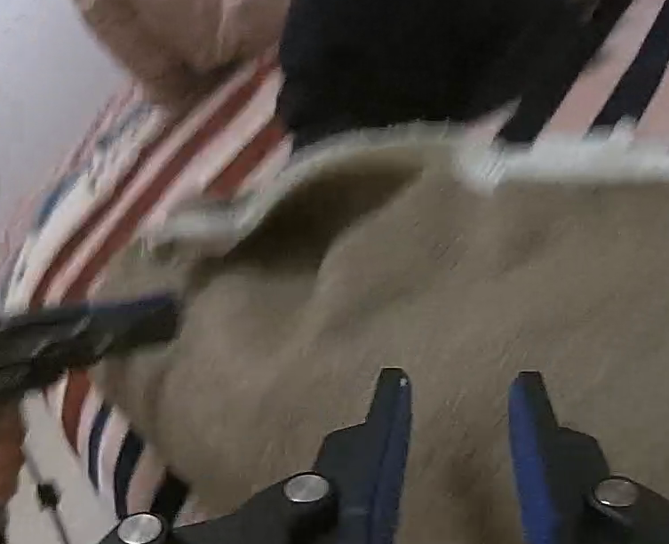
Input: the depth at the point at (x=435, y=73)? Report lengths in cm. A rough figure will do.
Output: 38
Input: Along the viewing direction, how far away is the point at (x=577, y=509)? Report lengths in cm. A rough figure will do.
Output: 7
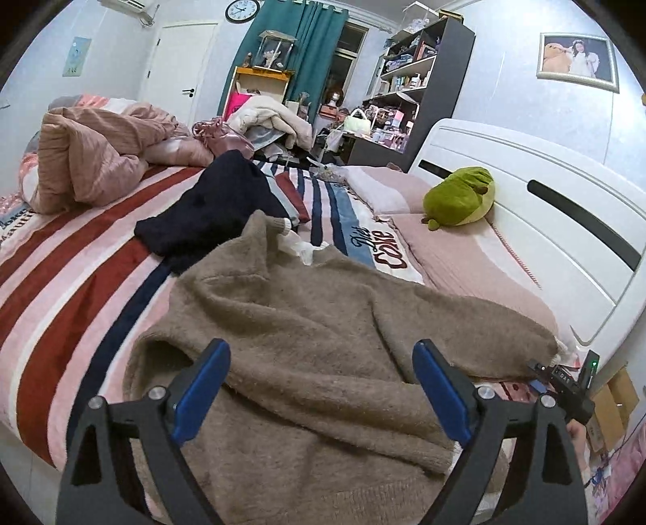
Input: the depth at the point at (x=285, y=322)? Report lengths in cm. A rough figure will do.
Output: 27
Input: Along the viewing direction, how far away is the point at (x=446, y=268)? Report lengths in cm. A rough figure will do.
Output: 54
